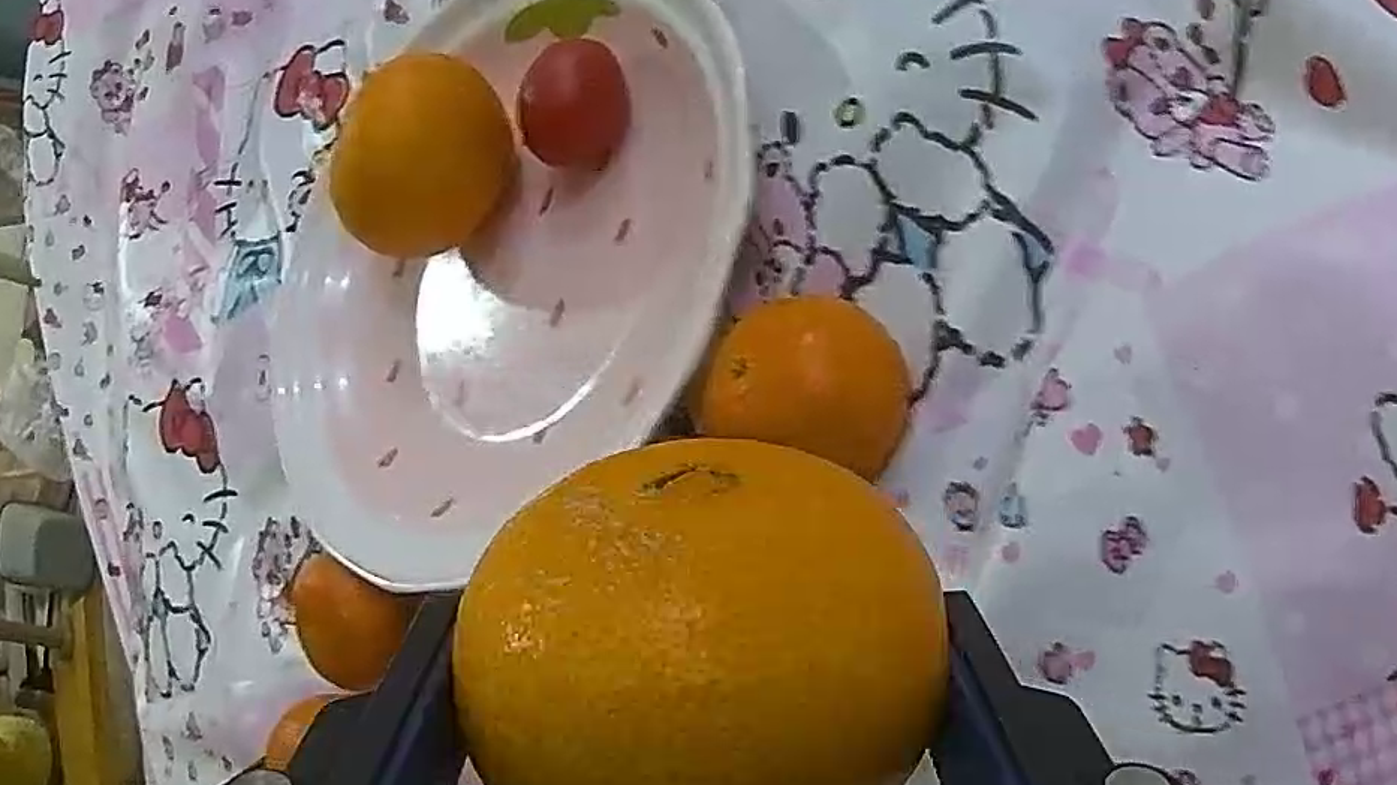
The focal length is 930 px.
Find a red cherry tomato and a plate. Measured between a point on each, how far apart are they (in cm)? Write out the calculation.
Red cherry tomato: pixel (571, 95), depth ≈ 25.0 cm
Plate: pixel (437, 391), depth ≈ 28.6 cm
Offset in the image plane ≈ 9.6 cm
Depth offset = 28.6 - 25.0 = 3.6 cm
Straight-line distance = √(offset in the image plane² + depth offset²) = √(9.6² + 3.6²) = 10.3 cm
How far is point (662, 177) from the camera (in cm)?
24.8
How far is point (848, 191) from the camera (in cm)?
20.6
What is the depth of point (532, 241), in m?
0.276
